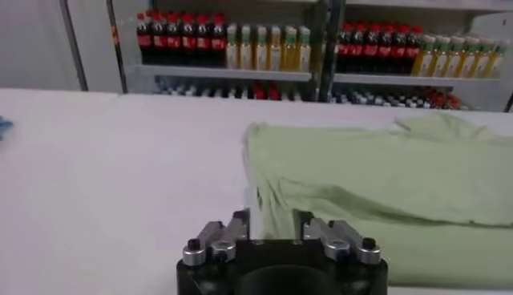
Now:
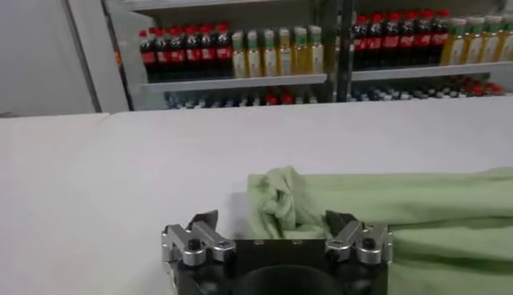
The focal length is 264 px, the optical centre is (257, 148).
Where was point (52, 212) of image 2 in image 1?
[90, 169]
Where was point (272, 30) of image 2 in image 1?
[265, 27]
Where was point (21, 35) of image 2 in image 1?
out of view
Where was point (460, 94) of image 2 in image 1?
[425, 103]
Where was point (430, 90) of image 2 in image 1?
[400, 97]
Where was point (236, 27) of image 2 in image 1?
[230, 20]
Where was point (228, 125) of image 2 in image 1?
[227, 112]
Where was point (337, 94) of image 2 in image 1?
[320, 93]
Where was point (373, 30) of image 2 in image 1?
[356, 37]
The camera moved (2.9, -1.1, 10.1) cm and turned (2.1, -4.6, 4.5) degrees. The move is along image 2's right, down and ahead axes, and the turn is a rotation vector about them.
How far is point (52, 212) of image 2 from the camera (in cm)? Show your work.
Same point in image 1: (90, 169)
Lens distortion: small
Without the rotation = (90, 169) rotated by (-2.1, 4.6, -4.5) degrees = (120, 189)
Parallax in x = 120 - 52 = 68 px
Pixels from centre = 120 - 257 = -137 px
Depth = (focal length · move right - pixels from centre · move ahead) / parallax = (264 · 2.9 - (-137) · 10.1) / 68 = (765.6 - (-1383.7)) / 68 = 2149.3 / 68 = 31.6 cm
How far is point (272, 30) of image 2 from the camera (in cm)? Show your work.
Same point in image 1: (265, 27)
Lens distortion: small
Without the rotation = (265, 27) rotated by (-2.1, 4.6, -4.5) degrees = (277, 37)
Parallax in y = 37 - 30 = 7 px, too small to triangulate
Depth by eye ≈ 122.9 cm
